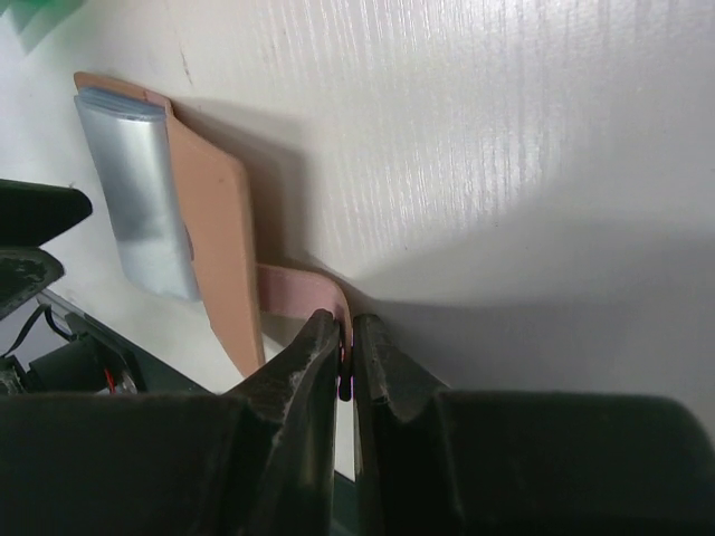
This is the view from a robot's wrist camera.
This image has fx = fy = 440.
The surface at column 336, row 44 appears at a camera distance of 11 cm.
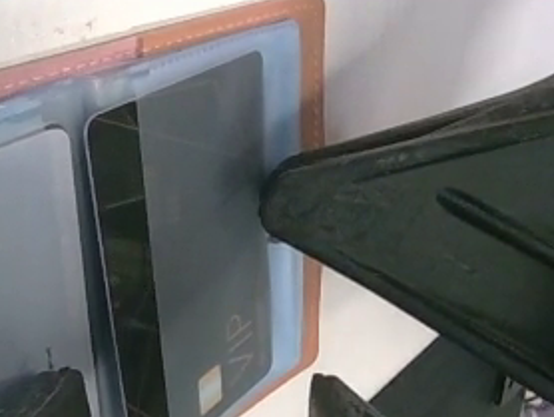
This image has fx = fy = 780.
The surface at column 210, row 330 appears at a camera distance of 18 cm.
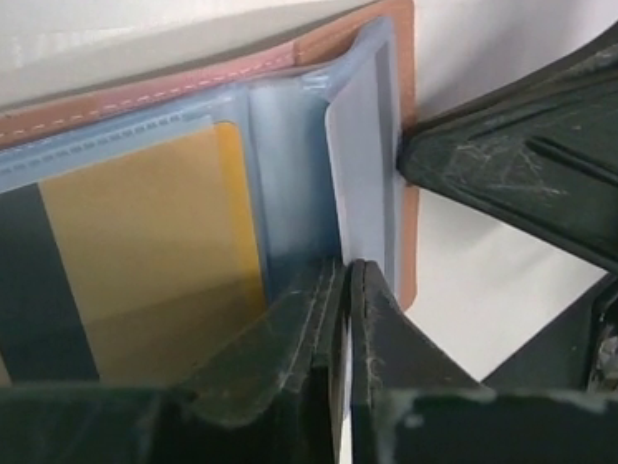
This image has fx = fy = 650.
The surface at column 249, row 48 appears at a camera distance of 14 cm.
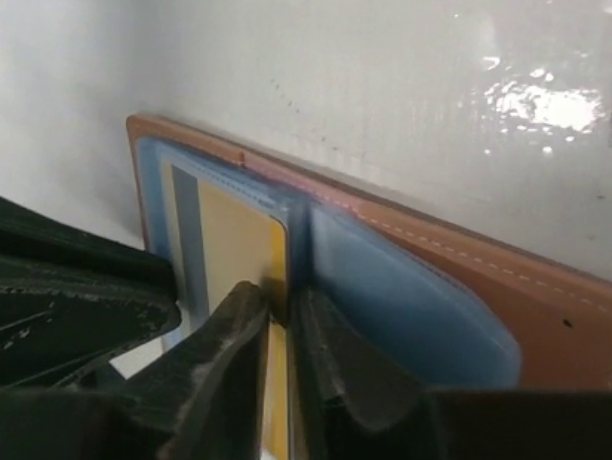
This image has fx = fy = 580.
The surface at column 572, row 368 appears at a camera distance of 10 cm.
